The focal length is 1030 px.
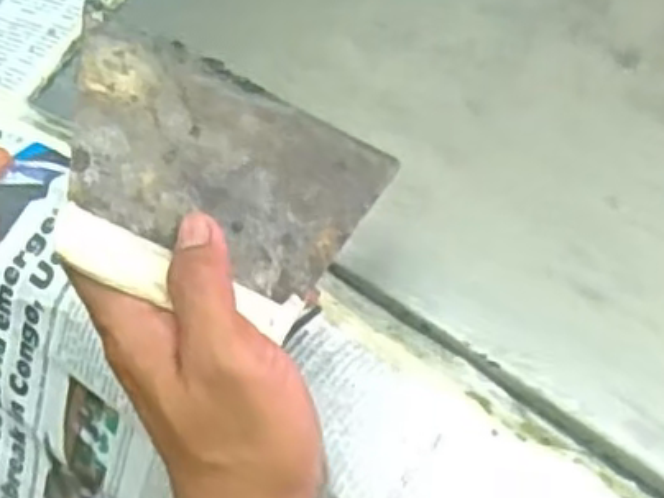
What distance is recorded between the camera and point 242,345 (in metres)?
0.357

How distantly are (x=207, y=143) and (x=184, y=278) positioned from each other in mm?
63

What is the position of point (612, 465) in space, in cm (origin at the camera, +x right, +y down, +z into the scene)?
(10.6, 8.3, 42.1)

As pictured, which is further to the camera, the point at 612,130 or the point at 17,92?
the point at 17,92

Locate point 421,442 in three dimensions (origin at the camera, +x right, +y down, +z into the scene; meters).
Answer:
(0.034, 0.074, 0.411)

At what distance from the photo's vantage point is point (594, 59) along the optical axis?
1.642 feet

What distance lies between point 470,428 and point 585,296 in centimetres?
7.4

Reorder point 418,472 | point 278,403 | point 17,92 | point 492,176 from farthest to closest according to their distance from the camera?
point 17,92
point 492,176
point 418,472
point 278,403

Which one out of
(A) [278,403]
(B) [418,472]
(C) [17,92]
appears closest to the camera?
(A) [278,403]

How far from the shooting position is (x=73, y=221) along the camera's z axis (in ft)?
1.202

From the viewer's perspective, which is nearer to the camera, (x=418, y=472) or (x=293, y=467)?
(x=293, y=467)

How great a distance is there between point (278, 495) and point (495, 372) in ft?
0.376

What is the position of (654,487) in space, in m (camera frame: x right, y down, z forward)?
(0.119, 0.088, 0.411)

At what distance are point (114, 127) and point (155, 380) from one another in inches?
3.83

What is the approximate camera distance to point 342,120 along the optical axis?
498 millimetres

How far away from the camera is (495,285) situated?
1.468 feet

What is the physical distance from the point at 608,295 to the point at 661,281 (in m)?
0.022

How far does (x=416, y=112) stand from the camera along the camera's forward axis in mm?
498

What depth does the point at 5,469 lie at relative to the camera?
540mm

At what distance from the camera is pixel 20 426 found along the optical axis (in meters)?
0.517

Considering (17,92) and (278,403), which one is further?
(17,92)

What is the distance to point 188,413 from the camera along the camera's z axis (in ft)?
1.163

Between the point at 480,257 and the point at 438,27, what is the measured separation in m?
0.135
